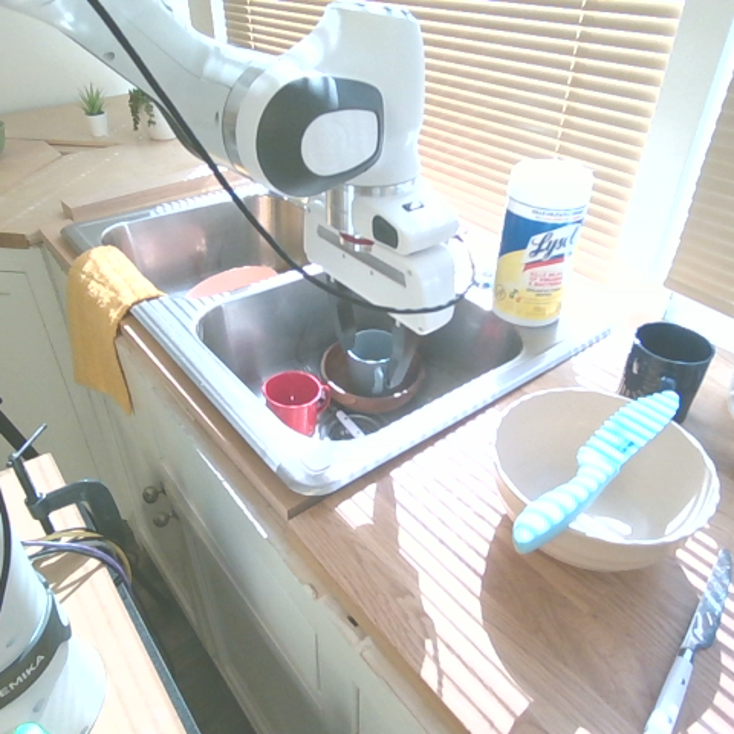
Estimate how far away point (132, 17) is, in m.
0.42
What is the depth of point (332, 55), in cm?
42.7
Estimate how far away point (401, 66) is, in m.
0.46
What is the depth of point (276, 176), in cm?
43.3
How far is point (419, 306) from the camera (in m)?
0.53
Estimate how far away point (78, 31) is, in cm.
39.9
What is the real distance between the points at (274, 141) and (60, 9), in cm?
14.6
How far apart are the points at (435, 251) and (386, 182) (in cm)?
7.1
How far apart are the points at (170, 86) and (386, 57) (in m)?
0.17
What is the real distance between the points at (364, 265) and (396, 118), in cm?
14.4
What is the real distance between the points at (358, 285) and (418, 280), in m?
0.10
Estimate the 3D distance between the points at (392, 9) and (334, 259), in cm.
23.9
